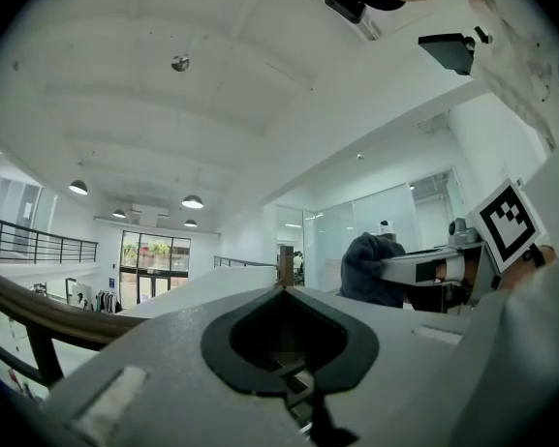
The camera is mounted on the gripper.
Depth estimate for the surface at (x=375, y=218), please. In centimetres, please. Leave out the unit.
269.9
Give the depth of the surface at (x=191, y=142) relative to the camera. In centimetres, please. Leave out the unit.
282.8
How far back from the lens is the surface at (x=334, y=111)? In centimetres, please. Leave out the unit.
133.0
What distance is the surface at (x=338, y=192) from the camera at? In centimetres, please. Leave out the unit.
349.8
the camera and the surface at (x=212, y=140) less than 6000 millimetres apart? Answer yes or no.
yes
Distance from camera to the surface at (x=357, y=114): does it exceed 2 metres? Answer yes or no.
no
